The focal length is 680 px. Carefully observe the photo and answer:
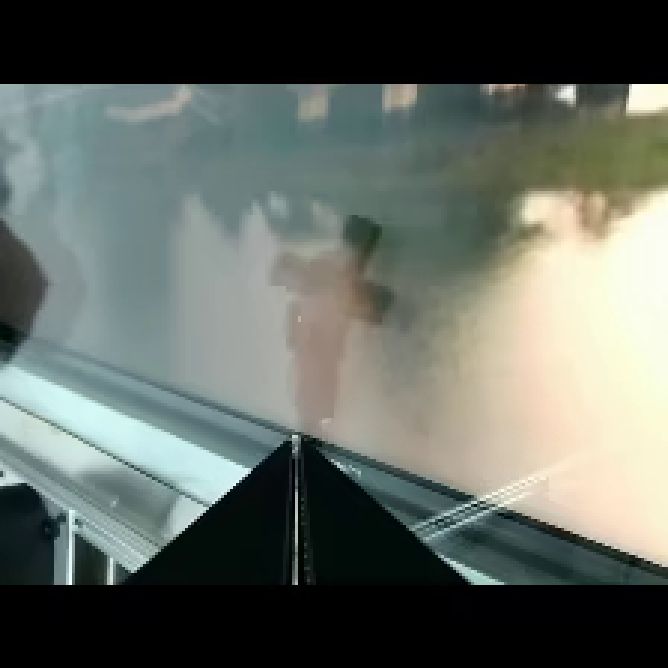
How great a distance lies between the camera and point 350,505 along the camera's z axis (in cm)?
15.2

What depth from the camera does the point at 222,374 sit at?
48.5cm

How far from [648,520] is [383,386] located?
0.486ft

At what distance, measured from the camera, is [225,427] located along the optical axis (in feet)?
1.591

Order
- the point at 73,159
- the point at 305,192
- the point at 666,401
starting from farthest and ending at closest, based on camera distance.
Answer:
the point at 73,159 > the point at 305,192 > the point at 666,401

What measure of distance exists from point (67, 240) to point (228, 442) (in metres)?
0.267

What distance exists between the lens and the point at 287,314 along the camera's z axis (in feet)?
1.426

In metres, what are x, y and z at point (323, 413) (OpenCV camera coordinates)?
(0.021, 0.026, 0.422)

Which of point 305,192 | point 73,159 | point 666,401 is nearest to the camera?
point 666,401

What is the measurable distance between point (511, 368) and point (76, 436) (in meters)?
0.418

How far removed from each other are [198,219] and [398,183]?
0.562 ft

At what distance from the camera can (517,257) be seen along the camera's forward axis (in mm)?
326

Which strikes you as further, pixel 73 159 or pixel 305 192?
pixel 73 159

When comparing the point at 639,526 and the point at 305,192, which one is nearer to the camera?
the point at 639,526

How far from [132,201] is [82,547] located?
30.5cm

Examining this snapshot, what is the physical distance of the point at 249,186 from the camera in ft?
1.470

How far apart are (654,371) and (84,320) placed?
467 mm

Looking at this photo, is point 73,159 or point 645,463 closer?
point 645,463

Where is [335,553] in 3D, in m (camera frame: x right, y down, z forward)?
(0.009, 0.036, 0.135)

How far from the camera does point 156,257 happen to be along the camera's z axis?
526 mm

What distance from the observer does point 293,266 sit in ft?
1.403

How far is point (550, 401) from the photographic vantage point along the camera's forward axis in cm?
32.2

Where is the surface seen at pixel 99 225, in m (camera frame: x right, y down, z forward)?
(-0.160, -0.123, 0.576)
